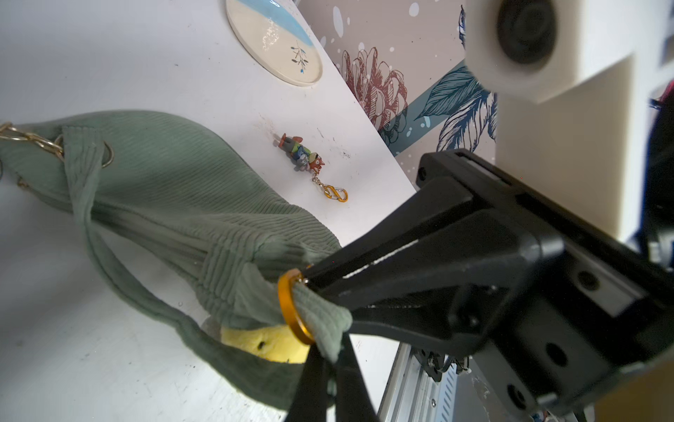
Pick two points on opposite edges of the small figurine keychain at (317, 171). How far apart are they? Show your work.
True span ≈ 14.9 cm
Edges: (282, 135), (346, 200)
Apparent span = sqrt((346 - 282)^2 + (200 - 135)^2) = 91 px
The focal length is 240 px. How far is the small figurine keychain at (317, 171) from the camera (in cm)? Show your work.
Depth = focal length * true span / apparent span = 240 * 14.9 / 91 = 39.3 cm
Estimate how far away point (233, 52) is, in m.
0.385
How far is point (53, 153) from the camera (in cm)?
18.7
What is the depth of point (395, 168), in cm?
61.0
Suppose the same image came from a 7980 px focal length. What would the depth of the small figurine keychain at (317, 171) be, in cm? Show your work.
Depth = focal length * true span / apparent span = 7980 * 14.9 / 91 = 1306.6 cm
